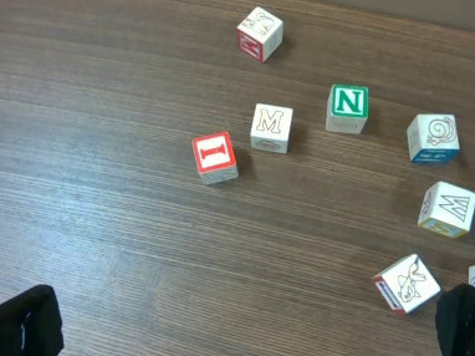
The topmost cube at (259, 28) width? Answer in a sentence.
The topmost cube at (259, 28) is roughly 37 mm across.
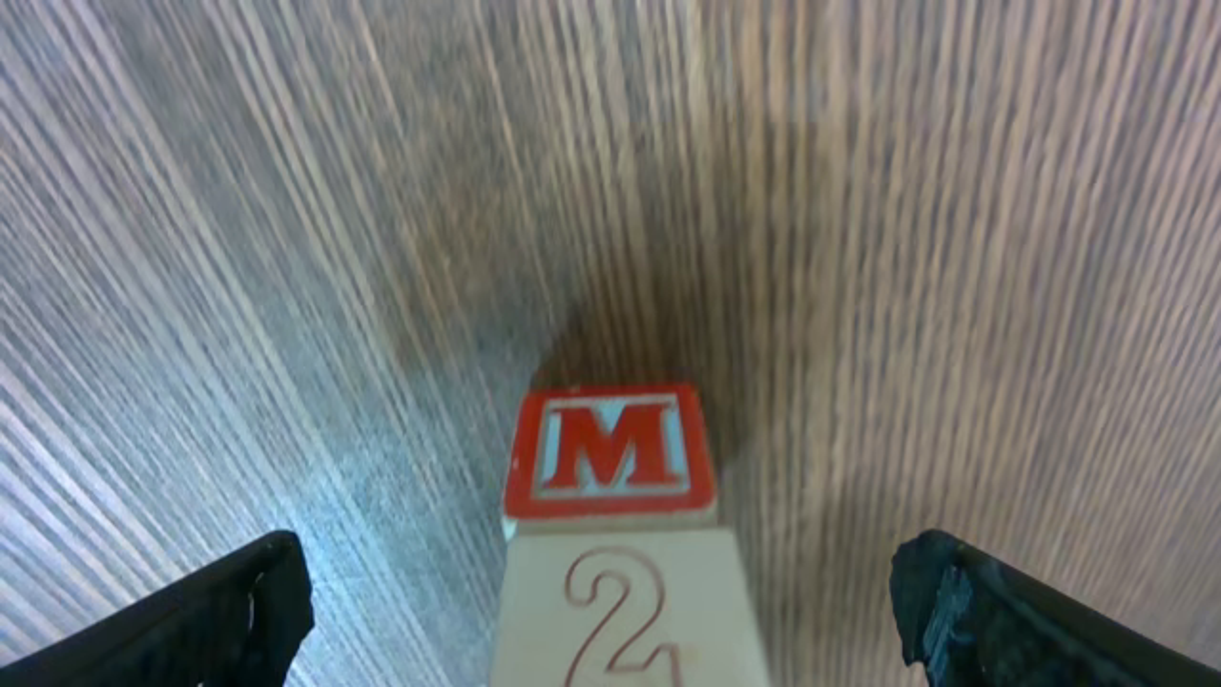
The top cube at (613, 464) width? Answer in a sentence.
The top cube at (613, 464) is roughly 29 mm across.
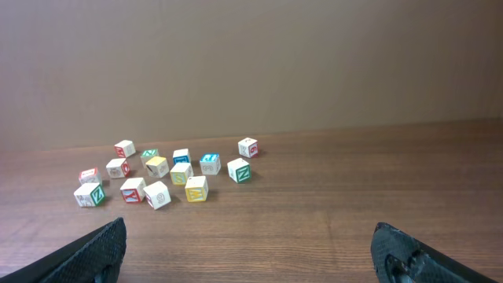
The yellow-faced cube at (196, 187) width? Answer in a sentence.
The yellow-faced cube at (196, 187) is roughly 36 mm across.
